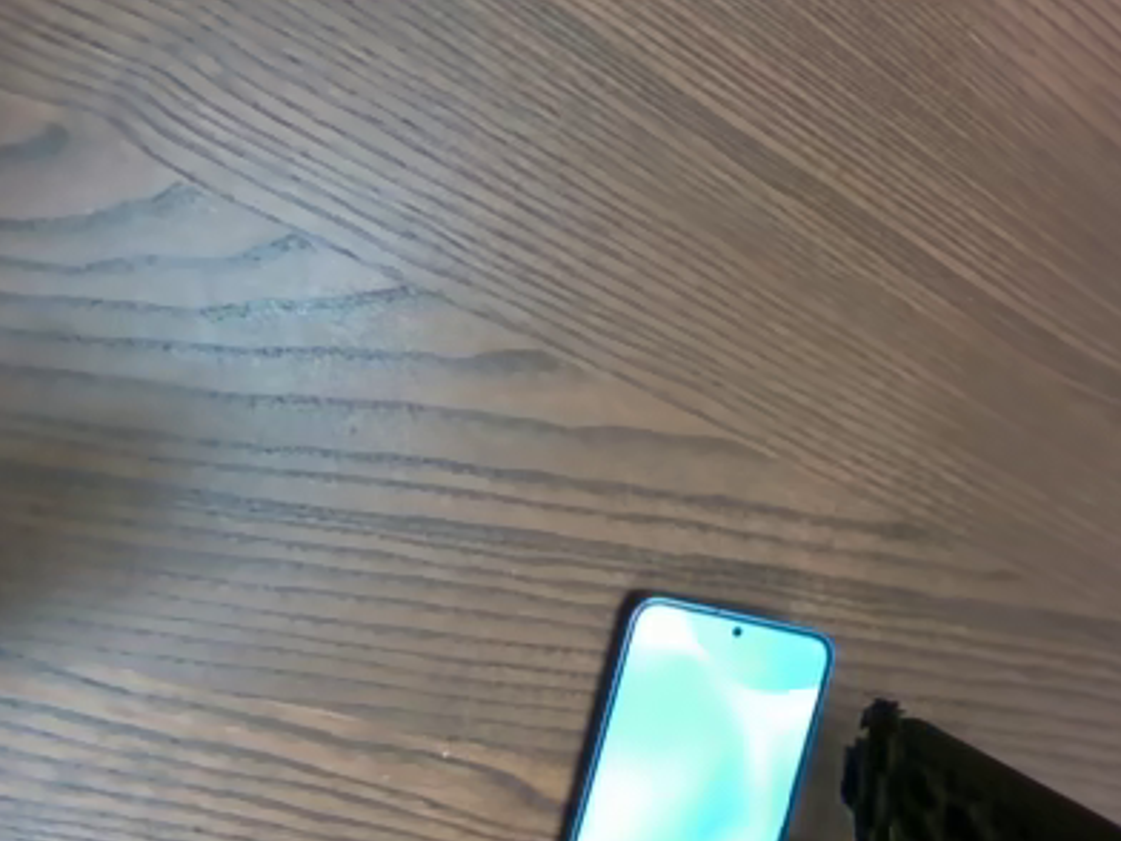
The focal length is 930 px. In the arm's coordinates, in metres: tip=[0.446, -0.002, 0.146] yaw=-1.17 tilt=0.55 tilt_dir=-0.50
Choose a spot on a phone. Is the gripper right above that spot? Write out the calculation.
Phone: at (719, 673)
Where the gripper would land: (153, 492)
Gap right in the picture ≈ 0.180 m
Gap up in the picture ≈ -0.074 m
Picture right, in the arm's axes = (cos(yaw), sin(yaw)) = (cos(-1.17), sin(-1.17)) = (0.390, -0.921)
Picture up, in the arm's axes = (-sin(yaw), cos(yaw)) = (0.921, 0.390)
Move = gap right · picture right + gap up · picture up = 0.180 · (0.390, -0.921) + (-0.074) · (0.921, 0.390) = (0.002, -0.195) m
Target = tip + move = (0.446, -0.002) + (0.002, -0.195) = (0.448, -0.197) m
Distance to move = √(0.002² + (-0.195)²) = 0.195 m
Lined up (within 0.02 m)? 0.195 ≥ 0.02, so no
